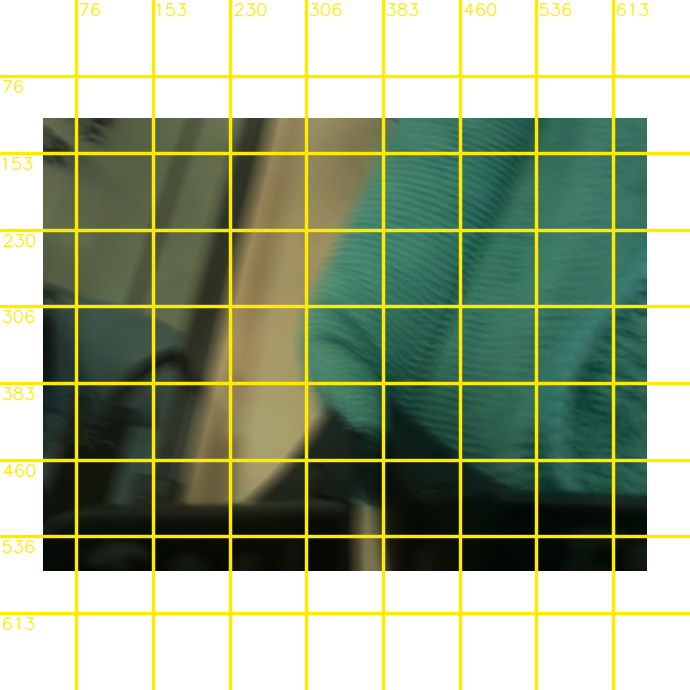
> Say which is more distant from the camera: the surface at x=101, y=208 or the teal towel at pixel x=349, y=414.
My answer is the surface at x=101, y=208.
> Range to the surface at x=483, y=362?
11.2 centimetres.
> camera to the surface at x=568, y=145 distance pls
About 12.7 centimetres.
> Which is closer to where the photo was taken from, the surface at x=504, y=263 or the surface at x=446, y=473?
The surface at x=446, y=473.
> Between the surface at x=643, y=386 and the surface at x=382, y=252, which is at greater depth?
The surface at x=382, y=252 is further away.
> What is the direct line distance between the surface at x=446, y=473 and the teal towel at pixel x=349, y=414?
Around 3.0 centimetres.
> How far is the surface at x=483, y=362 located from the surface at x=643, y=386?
That's roughly 3.5 centimetres.
